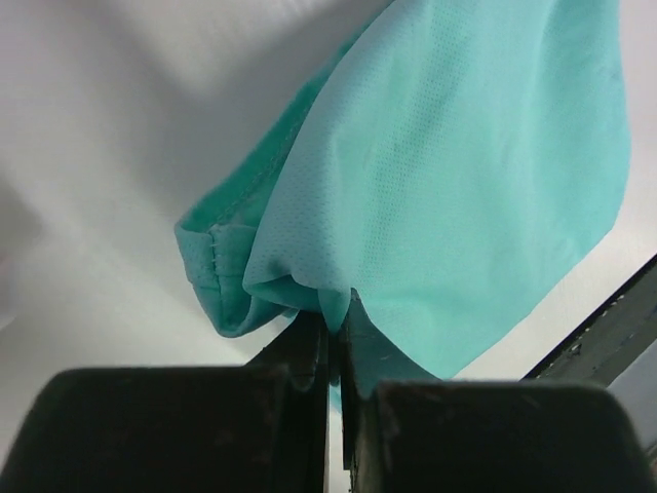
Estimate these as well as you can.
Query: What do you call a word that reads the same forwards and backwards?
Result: A palindrome
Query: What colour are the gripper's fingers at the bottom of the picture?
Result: Black
Query: Find the real distance, not the image one, between the surface at (203, 243) and the surface at (504, 224).
Result: approximately 17.4 centimetres
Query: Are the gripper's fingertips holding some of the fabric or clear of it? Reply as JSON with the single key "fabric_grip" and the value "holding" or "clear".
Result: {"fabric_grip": "holding"}
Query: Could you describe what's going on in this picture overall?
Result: A dark two-fingered gripper is pinching a piece of teal, finely textured fabric that lies on a pale surface. The cloth is bunched and folded over near the fingertips and spreads out flatter to the right. A dark grey strip runs along the lower right edge of the view.
